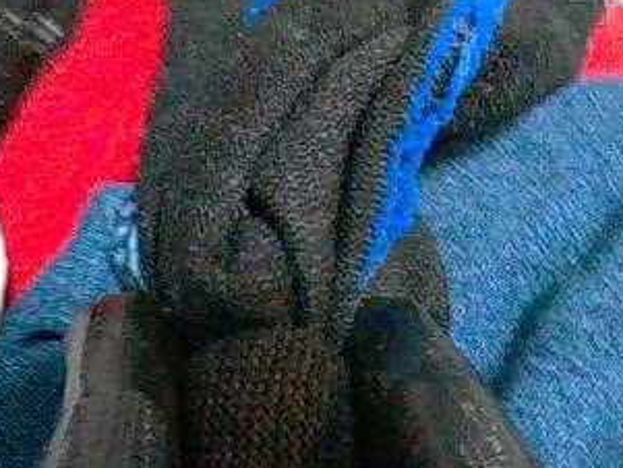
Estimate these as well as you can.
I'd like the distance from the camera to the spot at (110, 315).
The depth is 8.5 cm.
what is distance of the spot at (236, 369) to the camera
8.1 cm from the camera.
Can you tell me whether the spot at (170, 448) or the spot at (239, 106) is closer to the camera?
Closer: the spot at (170, 448)
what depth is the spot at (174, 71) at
I'd estimate 10.2 cm.
